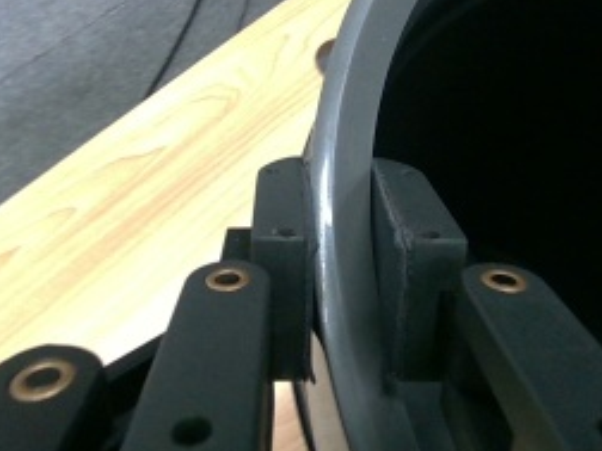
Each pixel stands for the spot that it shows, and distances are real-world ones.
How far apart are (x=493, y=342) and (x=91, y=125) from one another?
3.951ft

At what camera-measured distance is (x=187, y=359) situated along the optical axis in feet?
0.203

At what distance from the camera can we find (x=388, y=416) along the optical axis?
87mm

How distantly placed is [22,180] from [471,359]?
1188mm

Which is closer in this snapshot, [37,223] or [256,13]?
[37,223]

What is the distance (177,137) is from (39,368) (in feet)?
1.275

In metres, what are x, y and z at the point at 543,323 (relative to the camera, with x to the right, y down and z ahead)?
(0.032, 0.013, 0.067)

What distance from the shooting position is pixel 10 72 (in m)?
1.182

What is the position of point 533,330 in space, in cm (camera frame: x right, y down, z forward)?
(3.0, 1.3, 6.6)

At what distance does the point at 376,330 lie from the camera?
92 millimetres

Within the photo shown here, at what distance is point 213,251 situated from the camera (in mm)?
400

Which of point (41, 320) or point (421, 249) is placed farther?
point (41, 320)

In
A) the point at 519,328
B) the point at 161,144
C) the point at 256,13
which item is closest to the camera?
the point at 519,328

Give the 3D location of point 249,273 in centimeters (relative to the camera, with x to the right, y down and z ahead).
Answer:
(-0.8, 0.7, 7.8)

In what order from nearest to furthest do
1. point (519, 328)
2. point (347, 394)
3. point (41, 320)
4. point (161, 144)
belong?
point (519, 328) → point (347, 394) → point (41, 320) → point (161, 144)

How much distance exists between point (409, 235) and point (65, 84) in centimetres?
126.8

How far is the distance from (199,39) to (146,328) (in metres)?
1.012

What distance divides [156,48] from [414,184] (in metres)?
1.250

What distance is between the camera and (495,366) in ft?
0.213

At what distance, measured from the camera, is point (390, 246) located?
0.086 meters

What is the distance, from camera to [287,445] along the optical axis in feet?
1.160

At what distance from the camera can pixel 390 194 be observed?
9.3 cm
